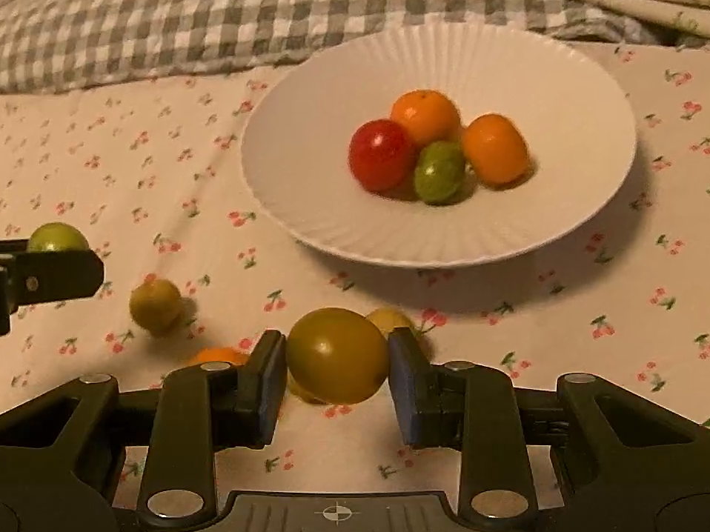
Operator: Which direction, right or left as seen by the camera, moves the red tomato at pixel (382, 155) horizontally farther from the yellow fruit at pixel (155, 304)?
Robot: right
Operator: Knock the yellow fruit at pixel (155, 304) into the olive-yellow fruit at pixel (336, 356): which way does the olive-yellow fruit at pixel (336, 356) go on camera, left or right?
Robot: right
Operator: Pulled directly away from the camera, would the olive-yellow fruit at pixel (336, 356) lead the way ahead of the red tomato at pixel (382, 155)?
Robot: no
